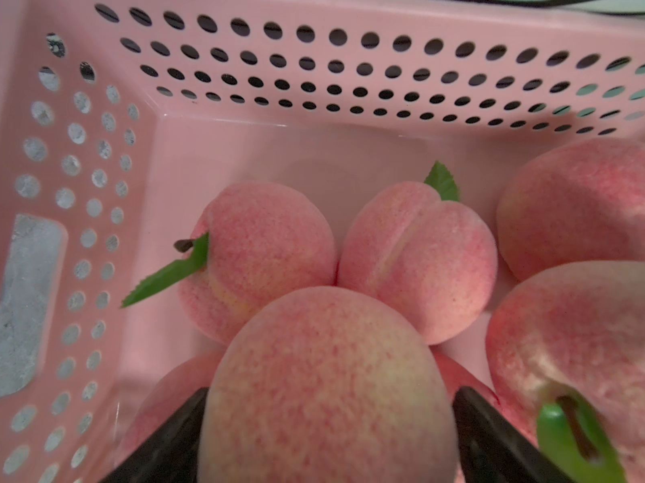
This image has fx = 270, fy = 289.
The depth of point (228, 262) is 10.8 cm.
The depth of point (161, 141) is 18.5 cm.
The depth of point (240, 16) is 12.0 cm.
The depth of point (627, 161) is 11.6 cm.
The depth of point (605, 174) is 11.7 cm.
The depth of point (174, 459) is 7.0 cm.
